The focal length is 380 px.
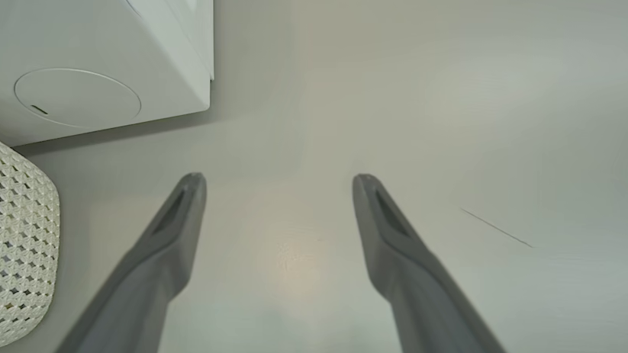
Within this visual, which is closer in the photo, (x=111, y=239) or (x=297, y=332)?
(x=297, y=332)

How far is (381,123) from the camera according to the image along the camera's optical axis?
1.262 feet

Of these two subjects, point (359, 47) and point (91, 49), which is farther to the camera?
point (359, 47)

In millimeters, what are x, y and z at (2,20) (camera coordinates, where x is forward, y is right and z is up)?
(232, -219, 111)

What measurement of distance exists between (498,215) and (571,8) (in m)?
0.25

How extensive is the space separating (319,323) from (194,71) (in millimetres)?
259

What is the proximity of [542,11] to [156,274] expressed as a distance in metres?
0.48

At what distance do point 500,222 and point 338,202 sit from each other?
13.6 cm

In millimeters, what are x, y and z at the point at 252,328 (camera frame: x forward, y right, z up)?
(316, -53, -131)

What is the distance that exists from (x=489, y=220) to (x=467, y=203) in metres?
0.02

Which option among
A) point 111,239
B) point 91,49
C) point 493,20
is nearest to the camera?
point 91,49

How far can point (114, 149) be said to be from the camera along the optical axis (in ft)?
1.32

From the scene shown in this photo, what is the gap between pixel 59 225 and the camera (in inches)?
14.67

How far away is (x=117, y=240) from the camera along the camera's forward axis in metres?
0.36

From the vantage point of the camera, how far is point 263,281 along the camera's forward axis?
331 mm

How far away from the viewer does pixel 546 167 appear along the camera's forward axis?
1.147 ft

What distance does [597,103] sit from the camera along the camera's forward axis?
0.37 m

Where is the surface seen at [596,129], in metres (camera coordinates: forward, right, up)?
(0.359, 0.248, 0.042)

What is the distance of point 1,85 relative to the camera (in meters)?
0.29

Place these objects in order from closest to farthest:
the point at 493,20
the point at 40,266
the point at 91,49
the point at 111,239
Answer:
the point at 91,49
the point at 40,266
the point at 111,239
the point at 493,20

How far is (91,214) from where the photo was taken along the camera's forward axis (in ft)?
1.23

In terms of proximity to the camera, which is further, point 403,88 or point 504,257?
point 403,88

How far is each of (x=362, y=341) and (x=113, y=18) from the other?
31.2 cm
